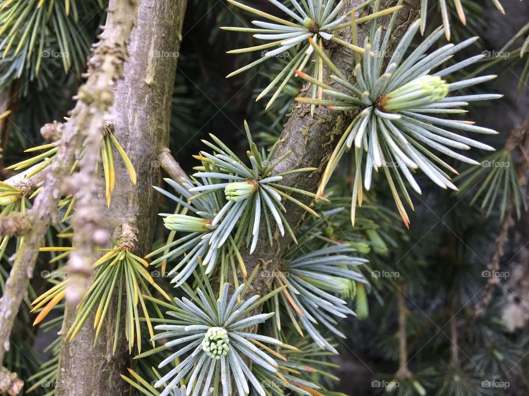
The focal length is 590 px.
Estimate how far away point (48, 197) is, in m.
0.090
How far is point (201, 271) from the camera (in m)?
0.145
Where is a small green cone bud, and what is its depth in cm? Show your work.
Location: (415, 94)
Edge pixels: (378, 105), (447, 84)
Apparent size = sqrt((447 - 378)^2 + (105 - 84)^2) = 72 px
Real size: about 1.4 cm
Distance = focal length * real size / apparent size = 590 * 1.4 / 72 = 11.5 cm
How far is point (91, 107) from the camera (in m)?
0.090
